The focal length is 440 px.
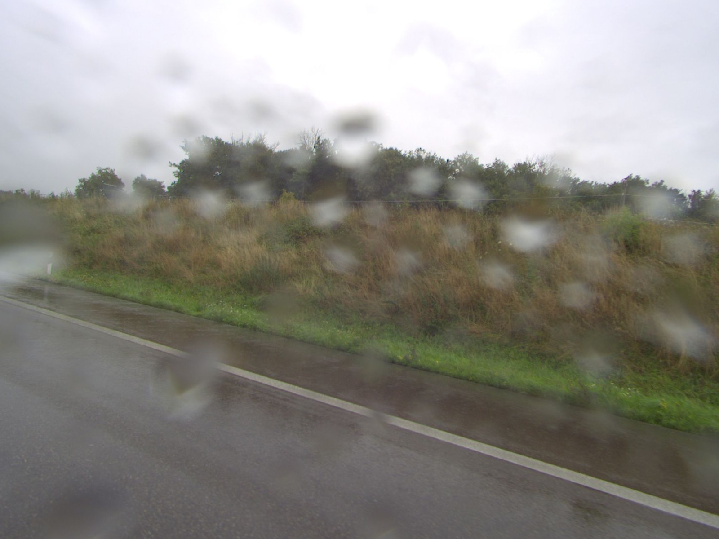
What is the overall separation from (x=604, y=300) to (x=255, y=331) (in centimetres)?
853

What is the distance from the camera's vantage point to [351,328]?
12.8 metres

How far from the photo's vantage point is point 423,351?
9.70m

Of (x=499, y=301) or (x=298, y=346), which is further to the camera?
(x=499, y=301)

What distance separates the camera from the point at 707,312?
10.7 metres

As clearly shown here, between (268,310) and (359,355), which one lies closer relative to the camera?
(359,355)

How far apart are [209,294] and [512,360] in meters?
10.8

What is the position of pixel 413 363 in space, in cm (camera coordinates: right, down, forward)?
(108, 183, 889)

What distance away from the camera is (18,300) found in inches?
410

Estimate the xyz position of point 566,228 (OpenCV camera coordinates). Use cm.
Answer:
(730, -139, 1570)

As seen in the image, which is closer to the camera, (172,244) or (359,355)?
(359,355)

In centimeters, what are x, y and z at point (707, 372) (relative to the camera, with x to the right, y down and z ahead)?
(736, 209, 933)

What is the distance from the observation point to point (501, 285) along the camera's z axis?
12666mm

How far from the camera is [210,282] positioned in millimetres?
17454

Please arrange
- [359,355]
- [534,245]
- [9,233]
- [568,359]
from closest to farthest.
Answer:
[359,355]
[568,359]
[534,245]
[9,233]

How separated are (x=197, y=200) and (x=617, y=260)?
23.5 meters

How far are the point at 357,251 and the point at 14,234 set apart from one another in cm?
2434

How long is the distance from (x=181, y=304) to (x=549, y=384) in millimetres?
10097

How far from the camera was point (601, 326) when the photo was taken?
1106cm

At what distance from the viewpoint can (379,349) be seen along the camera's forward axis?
9.49 meters

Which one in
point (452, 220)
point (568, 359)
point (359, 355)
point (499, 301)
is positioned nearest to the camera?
point (359, 355)

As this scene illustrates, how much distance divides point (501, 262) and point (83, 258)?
20.3 m

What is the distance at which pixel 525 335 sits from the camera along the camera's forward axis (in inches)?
451
